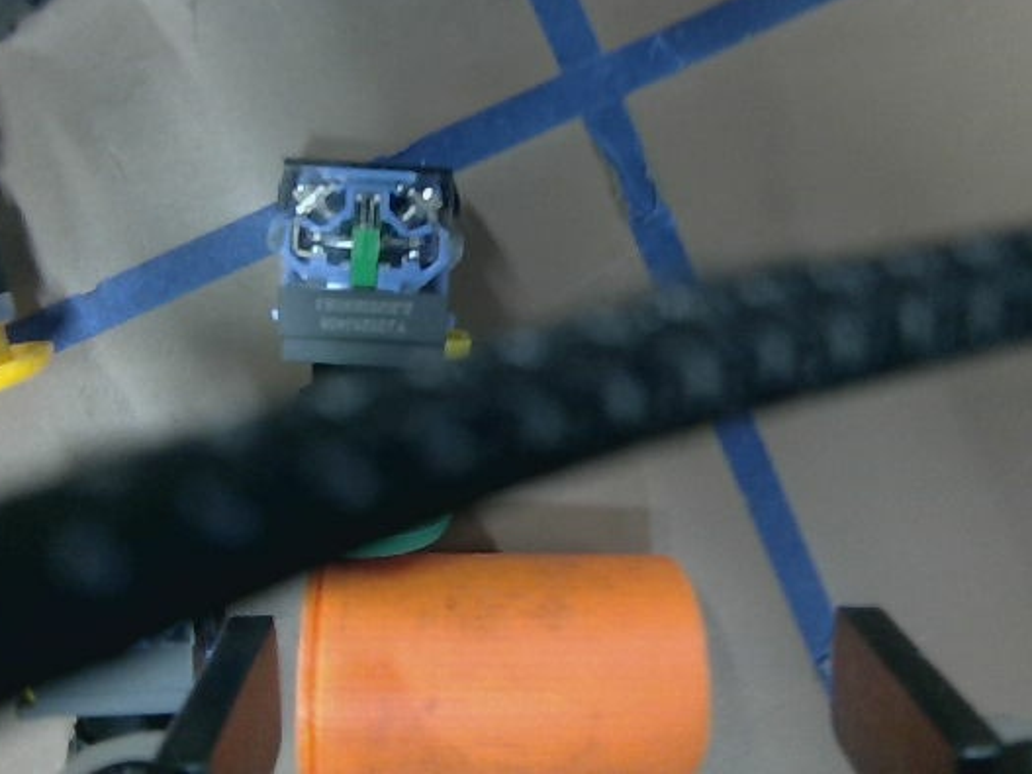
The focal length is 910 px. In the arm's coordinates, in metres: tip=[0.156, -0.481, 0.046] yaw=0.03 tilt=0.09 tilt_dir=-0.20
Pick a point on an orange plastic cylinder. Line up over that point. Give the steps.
Orange plastic cylinder: pixel (453, 665)
Where the gripper would land: (509, 512)
Offset right in the picture ≈ -0.016 m
Offset up in the picture ≈ -0.018 m
Picture right, in the arm's axes = (cos(yaw), sin(yaw)) = (cos(0.03), sin(0.03)) = (1.000, 0.030)
Picture up, in the arm's axes = (-sin(yaw), cos(yaw)) = (-0.030, 1.000)
Move = offset right · picture right + offset up · picture up = -0.016 · (1.000, 0.030) + (-0.018) · (-0.030, 1.000) = (-0.015, -0.018) m
Target = tip + move = (0.156, -0.481) + (-0.015, -0.018) = (0.141, -0.499) m
Distance to move = √((-0.015)² + (-0.018)²) = 0.023 m
Already lined up (within 0.02 m)? 0.023 ≥ 0.02, so no
